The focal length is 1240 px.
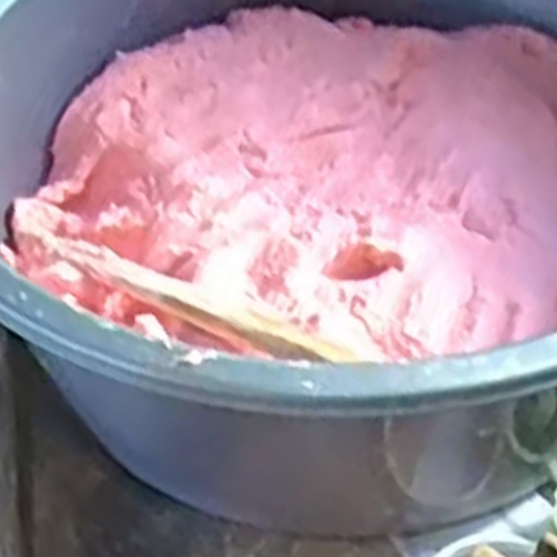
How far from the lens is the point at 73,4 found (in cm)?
67.5

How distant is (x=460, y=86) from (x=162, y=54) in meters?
0.169

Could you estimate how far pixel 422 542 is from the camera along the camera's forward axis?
57.0 cm

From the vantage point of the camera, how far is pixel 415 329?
0.581 metres

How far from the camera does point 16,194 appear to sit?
0.660m

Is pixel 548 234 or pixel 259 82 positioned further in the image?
pixel 259 82

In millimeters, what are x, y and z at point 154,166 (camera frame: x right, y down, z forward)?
(-66, -60, 667)

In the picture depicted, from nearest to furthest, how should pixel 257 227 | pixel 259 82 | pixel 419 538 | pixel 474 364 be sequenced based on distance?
pixel 474 364
pixel 419 538
pixel 257 227
pixel 259 82

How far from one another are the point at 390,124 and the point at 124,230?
15.4 cm

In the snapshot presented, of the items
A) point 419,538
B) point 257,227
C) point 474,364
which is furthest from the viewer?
point 257,227

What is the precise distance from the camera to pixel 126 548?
1.905 feet

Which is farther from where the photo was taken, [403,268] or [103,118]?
[103,118]

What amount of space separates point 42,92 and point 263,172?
0.421ft

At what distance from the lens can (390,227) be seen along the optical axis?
24.56 inches

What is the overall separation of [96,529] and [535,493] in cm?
21.0

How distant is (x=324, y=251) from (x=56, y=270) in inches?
5.20

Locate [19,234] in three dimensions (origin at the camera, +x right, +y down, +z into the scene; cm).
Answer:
(-13.2, -2.2, 64.1)

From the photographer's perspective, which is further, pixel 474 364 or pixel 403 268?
pixel 403 268

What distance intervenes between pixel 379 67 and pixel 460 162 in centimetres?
8.6

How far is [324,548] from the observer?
1.888ft

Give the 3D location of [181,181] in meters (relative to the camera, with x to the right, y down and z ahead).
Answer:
(-0.051, -0.051, 0.657)

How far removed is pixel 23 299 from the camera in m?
0.452

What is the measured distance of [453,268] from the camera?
59.8 cm
